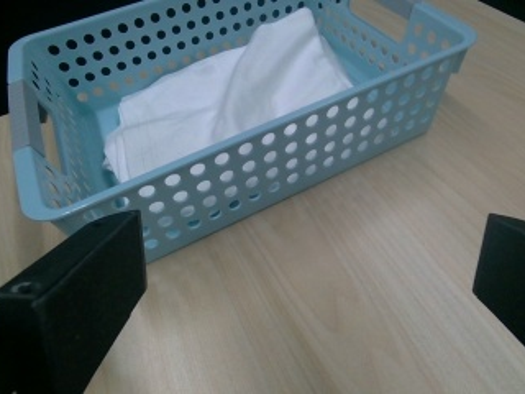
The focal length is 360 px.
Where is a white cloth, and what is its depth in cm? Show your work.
Location: (260, 79)
Opposite edges: (106, 139), (327, 47)
Size in the image = sqrt((327 - 106)^2 + (139 - 47)^2) = 239 px
Physical size: about 22.5 cm
Depth = focal length * physical size / size in the image = 360 * 22.5 / 239 = 33.9 cm
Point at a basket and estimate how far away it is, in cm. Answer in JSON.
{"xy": [81, 63], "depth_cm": 32.5}
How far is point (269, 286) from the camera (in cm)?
23.2
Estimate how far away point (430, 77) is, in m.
0.246
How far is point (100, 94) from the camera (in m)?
0.343
